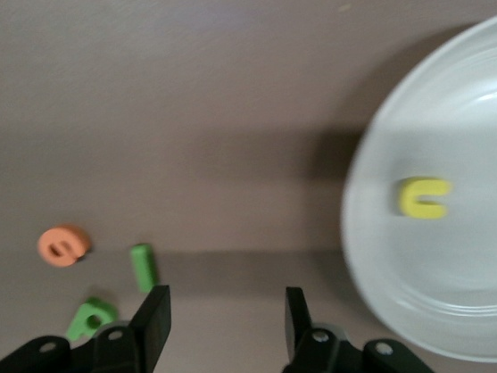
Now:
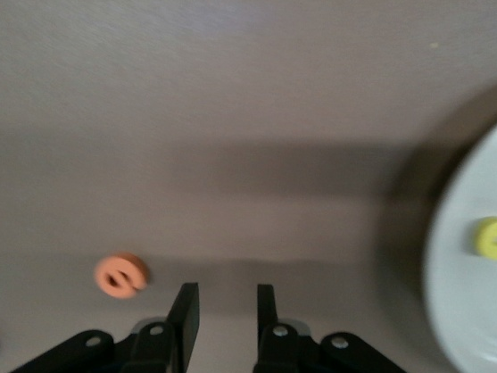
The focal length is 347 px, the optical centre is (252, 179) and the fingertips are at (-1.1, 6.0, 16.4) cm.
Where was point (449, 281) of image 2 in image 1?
[375, 241]
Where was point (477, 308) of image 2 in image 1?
[406, 265]
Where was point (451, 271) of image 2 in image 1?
[380, 231]
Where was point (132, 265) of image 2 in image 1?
[75, 236]
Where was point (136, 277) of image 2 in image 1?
[77, 248]
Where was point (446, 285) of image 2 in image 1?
[375, 246]
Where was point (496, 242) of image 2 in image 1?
[418, 201]
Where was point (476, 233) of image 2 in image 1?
[399, 194]
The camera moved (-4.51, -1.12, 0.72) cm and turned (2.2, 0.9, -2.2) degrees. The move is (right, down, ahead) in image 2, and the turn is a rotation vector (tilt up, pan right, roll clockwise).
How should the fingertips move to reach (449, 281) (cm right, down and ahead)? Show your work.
In image 1: (375, 241)
Lens distortion: small
Without the rotation = (375, 241) rotated by (-2.2, -0.9, 2.2) degrees = (367, 259)
Disparity in x = 367 - 449 = -82 px
Pixels from centre = 367 - 252 = 115 px
Depth = (focal length · move right - pixels from centre · move ahead) / disparity = (347 · (-4.51) - 115 · 0.72) / (-82) = (-1564.97 - 82.8) / (-82) = -1647.77 / (-82) = 20.1 cm
Right of the camera = (x - centre x) · depth / focal length = (449 - 252) · 20.1 / 347 = 11.4 cm
Down from the camera = (y - centre y) · depth / focal length = (281 - 179) · 20.1 / 347 = 5.9 cm
From the fingertips = (right, down, depth) - fingertips = (11.4, 5.9, 20.1) - (-1.1, 6.0, 16.4) = (12.5, -0.1, 3.7) cm
Would closing now pinch that exact spot? no
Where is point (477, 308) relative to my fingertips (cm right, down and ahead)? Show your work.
In image 1: (406, 265)
Lens distortion: small
Without the rotation = (406, 265) rotated by (-2.2, -0.9, 2.2) degrees = (397, 284)
Disparity in x = 397 - 477 = -80 px
Pixels from centre = 397 - 252 = 145 px
Depth = (focal length · move right - pixels from centre · move ahead) / disparity = (347 · (-4.51) - 145 · 0.72) / (-80) = (-1564.97 - 104.4) / (-80) = -1669.37 / (-80) = 20.9 cm
Right of the camera ≈ 13.8 cm
Down from the camera ≈ 7.8 cm
From the fingertips = (right, down, depth) - fingertips = (13.8, 7.8, 20.9) - (-1.1, 6.0, 16.4) = (14.9, 1.8, 4.5) cm
Would closing now pinch that exact spot? no
